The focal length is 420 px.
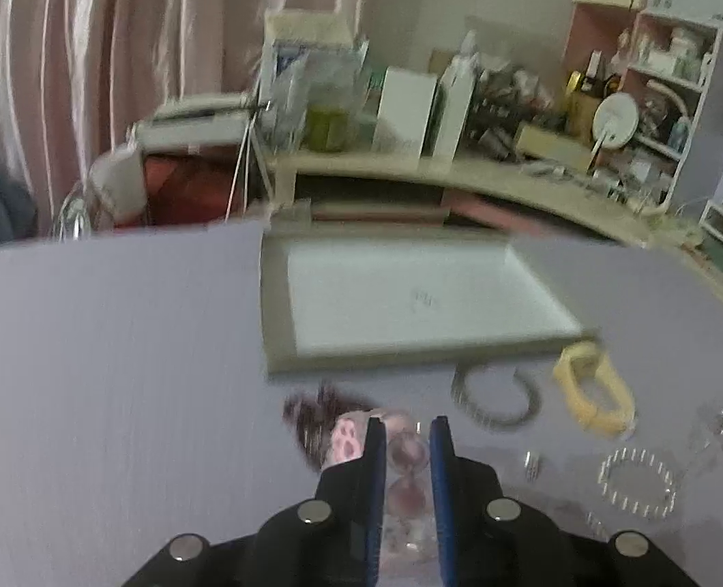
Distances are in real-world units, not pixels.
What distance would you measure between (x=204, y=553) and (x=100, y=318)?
1.140 feet

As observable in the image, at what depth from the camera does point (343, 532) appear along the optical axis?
6.7 cm

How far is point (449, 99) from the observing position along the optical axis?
2.759 feet

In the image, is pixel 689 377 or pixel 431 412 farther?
pixel 689 377

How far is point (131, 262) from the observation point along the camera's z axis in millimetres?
409

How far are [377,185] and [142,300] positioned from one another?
2.135ft

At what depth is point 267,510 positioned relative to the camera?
0.695 feet

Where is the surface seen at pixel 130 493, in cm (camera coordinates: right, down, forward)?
(-14.4, 11.5, 20.5)

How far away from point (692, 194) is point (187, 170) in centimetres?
122.2

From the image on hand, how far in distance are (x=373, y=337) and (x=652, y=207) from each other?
0.92 m

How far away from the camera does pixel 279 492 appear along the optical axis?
0.22m

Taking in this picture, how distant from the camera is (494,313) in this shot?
1.295 ft

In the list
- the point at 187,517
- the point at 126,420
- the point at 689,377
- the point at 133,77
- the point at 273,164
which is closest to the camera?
the point at 187,517

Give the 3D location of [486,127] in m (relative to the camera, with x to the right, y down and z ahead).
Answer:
(0.331, -0.464, 1.053)

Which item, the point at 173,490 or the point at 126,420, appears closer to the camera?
the point at 173,490

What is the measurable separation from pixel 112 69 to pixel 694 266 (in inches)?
54.74

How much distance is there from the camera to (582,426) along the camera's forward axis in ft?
0.92

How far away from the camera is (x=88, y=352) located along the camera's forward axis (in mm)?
296

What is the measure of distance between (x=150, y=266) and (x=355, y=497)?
0.41 metres

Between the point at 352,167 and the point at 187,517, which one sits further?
the point at 352,167

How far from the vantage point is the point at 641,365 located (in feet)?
1.17

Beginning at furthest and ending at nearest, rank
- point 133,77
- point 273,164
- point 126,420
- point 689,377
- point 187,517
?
point 133,77 > point 273,164 > point 689,377 > point 126,420 > point 187,517

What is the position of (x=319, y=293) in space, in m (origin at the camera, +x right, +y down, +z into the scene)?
(-0.039, 0.000, 0.390)
